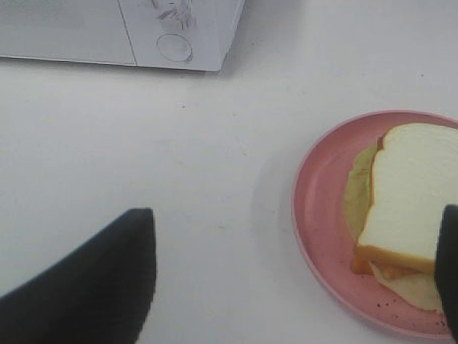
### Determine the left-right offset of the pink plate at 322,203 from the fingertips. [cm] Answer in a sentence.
Relative to the jaws, the side-to-side position of the pink plate at 322,203 is 3cm to the right.

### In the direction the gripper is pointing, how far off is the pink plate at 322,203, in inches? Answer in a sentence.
Only counting the approach direction, the pink plate at 322,203 is forward of the fingertip plane by 11in.

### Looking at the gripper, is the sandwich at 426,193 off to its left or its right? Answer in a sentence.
To grasp the sandwich at 426,193, the jaws have to slide right.

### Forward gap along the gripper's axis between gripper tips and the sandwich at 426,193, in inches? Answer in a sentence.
For the fingertips to be even with the sandwich at 426,193, the arm must advance 9in.

